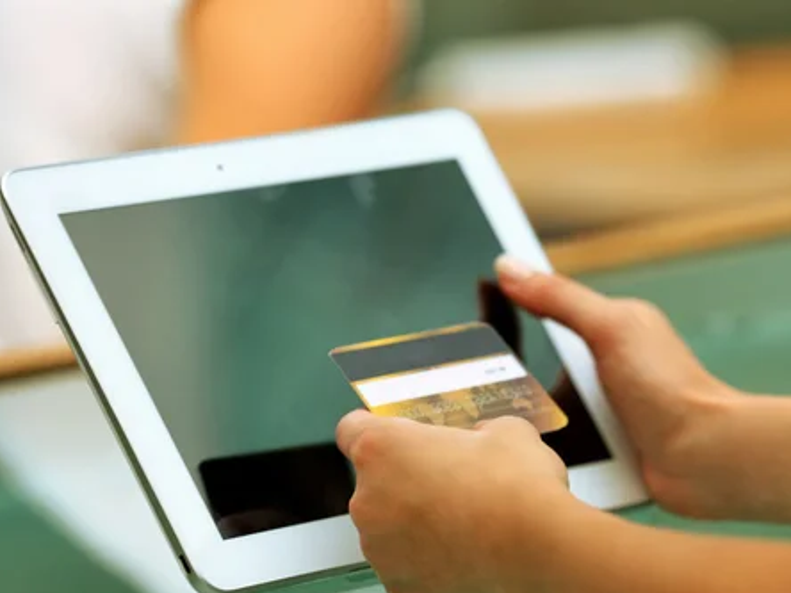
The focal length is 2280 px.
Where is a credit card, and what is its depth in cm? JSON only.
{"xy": [448, 378], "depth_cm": 87.7}
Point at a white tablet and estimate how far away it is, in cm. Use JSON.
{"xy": [269, 314], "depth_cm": 88.7}
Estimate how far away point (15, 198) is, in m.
0.866
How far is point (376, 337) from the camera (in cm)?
89.2
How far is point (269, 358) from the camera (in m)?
0.878
